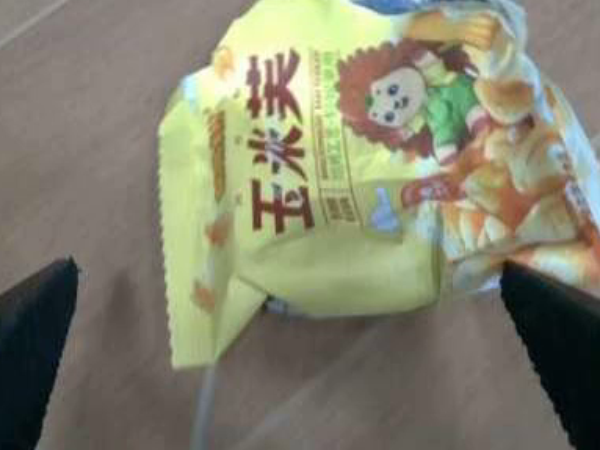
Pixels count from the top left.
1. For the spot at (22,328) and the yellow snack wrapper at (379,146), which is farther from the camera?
the yellow snack wrapper at (379,146)
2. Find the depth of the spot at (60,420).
about 149 mm
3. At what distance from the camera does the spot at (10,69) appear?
about 195 mm
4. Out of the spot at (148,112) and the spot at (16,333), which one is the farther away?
the spot at (148,112)
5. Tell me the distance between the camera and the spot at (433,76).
about 164 mm
